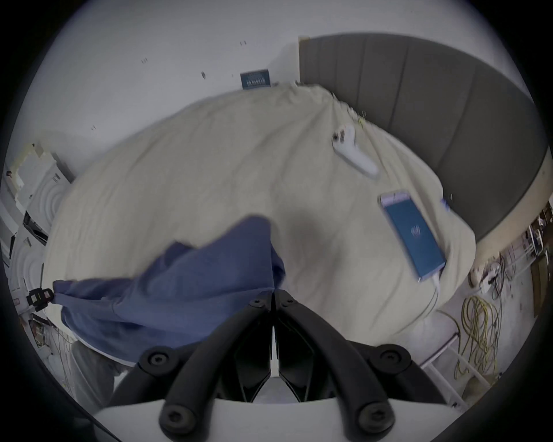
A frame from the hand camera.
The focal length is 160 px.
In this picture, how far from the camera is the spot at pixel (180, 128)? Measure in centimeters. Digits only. 49.5
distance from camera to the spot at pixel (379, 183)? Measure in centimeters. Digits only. 25.5
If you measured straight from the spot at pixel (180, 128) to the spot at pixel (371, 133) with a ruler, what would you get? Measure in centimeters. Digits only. 64.2
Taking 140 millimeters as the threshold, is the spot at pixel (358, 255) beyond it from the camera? Yep.
